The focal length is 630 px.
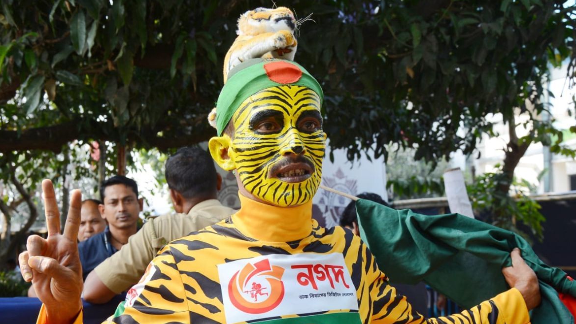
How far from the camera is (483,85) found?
3.84 meters

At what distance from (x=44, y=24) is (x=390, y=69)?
2.17 meters

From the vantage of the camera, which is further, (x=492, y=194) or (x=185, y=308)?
(x=492, y=194)

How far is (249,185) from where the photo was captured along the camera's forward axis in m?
1.83

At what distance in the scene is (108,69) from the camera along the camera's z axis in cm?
411

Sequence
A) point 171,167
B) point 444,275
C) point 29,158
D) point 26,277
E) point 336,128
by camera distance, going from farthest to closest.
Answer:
point 29,158, point 336,128, point 171,167, point 444,275, point 26,277

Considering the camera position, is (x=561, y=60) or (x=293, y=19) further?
(x=561, y=60)

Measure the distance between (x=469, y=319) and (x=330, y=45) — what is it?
2.13 meters

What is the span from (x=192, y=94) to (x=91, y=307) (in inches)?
100

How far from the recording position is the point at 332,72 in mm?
4079

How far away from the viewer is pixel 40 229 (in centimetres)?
1378

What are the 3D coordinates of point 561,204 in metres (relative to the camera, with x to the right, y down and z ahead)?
(3.84, 0.59, 8.81)

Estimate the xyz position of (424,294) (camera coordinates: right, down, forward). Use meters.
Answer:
(0.78, 0.75, 3.58)

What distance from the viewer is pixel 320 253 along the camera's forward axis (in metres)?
1.85

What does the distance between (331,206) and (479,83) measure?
109 inches

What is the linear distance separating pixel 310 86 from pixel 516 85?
9.11 ft

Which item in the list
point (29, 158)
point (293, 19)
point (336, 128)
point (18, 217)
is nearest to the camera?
point (293, 19)

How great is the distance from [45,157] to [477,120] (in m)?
5.34

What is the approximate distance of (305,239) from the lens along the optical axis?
1.86 m

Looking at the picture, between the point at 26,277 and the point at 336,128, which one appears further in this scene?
the point at 336,128

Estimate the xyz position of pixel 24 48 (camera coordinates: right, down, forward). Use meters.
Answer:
(-1.42, -0.62, 3.44)

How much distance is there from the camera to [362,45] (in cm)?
378

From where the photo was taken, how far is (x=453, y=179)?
2879 mm
